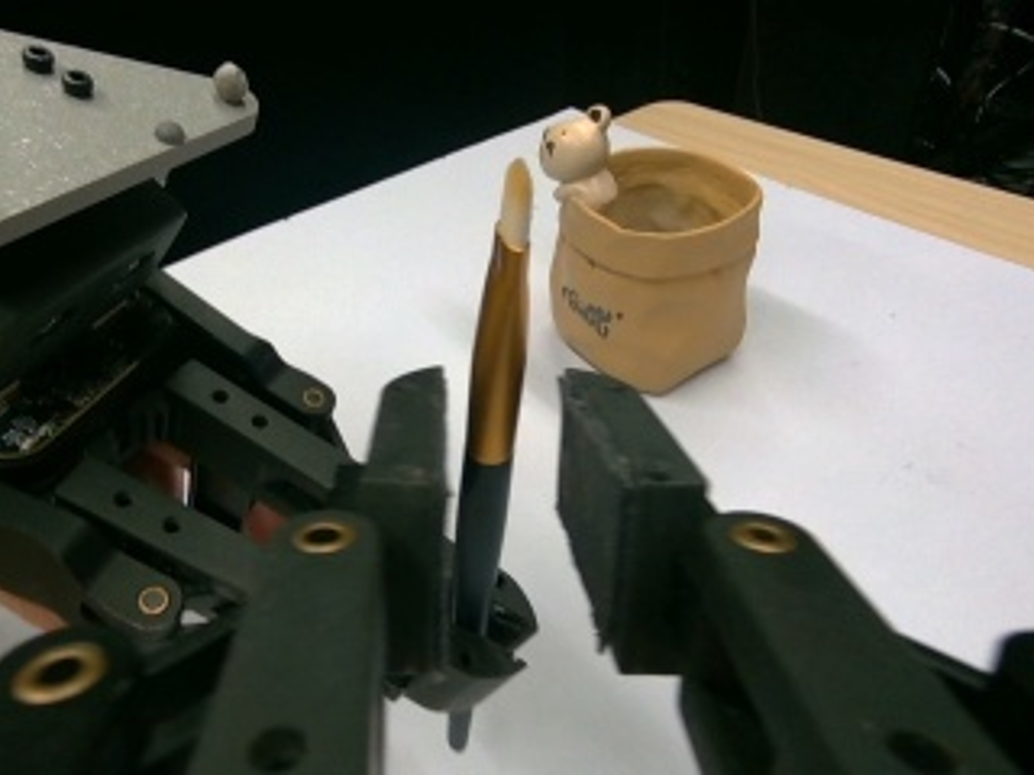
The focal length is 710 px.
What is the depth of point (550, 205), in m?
0.434
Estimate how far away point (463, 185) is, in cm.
47.4
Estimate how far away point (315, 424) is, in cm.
16.3
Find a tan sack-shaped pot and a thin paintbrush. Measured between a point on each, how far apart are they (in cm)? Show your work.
Tan sack-shaped pot: pixel (657, 250), depth ≈ 24.7 cm
Thin paintbrush: pixel (499, 330), depth ≈ 9.6 cm
Difference in the image plane ≈ 7.9 cm
Depth difference = 24.7 - 9.6 = 15.1 cm
Distance = sqrt(difference in the image plane^2 + depth difference^2) = sqrt(7.9^2 + 15.1^2) = 17.0 cm
